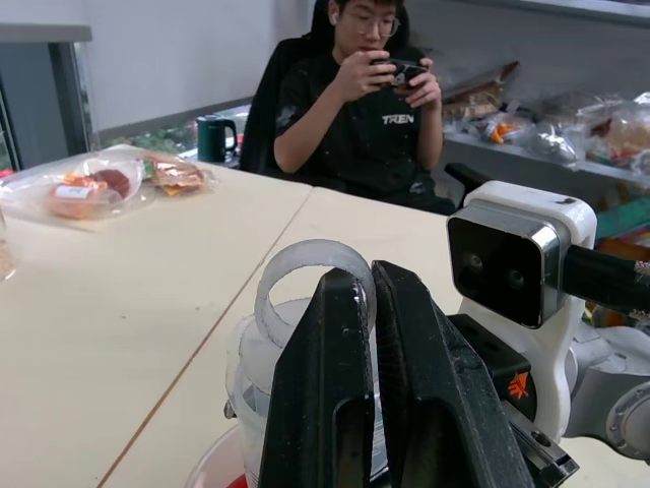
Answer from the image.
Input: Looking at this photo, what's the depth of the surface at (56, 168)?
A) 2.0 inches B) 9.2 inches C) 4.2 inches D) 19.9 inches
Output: D
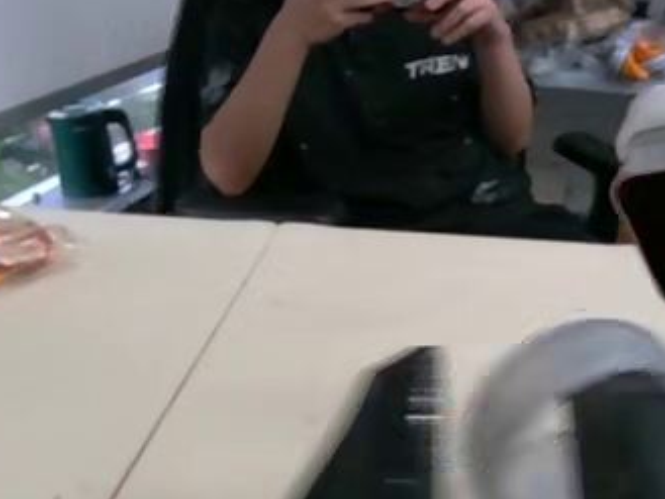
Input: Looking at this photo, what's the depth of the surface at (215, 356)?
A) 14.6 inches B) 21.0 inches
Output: B
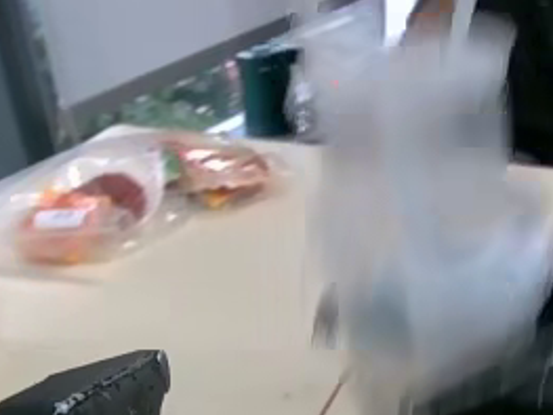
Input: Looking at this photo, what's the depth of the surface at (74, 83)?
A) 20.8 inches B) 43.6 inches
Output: B
